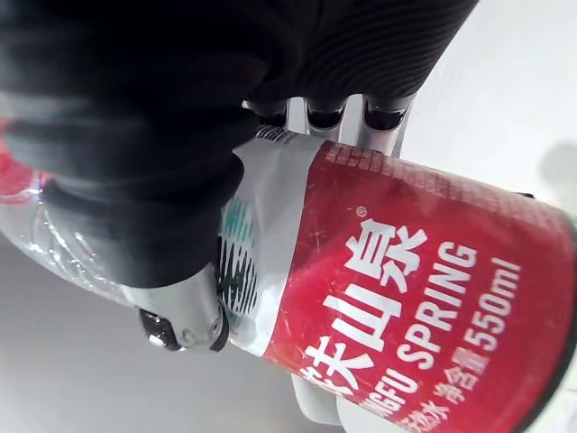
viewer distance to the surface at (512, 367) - 6.6cm
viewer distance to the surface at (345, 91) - 7.3cm
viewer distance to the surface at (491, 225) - 7.4cm
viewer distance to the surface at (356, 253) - 7.5cm
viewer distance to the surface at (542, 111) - 20.3cm
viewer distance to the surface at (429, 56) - 6.3cm
